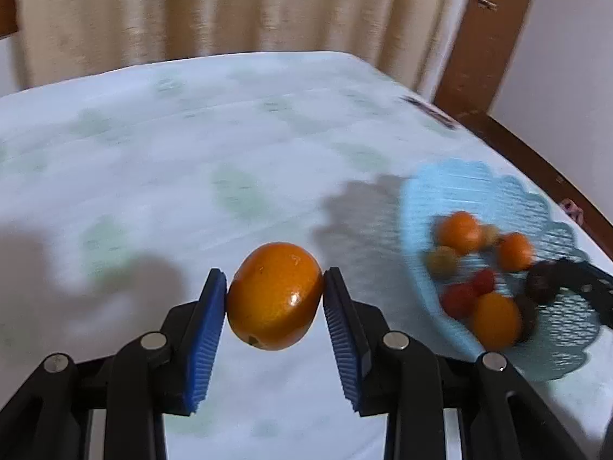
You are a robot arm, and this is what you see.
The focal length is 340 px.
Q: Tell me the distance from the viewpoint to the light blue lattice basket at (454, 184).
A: 28.2 centimeters
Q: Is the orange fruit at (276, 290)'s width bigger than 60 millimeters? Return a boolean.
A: false
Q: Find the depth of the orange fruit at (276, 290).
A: 11.1 centimeters
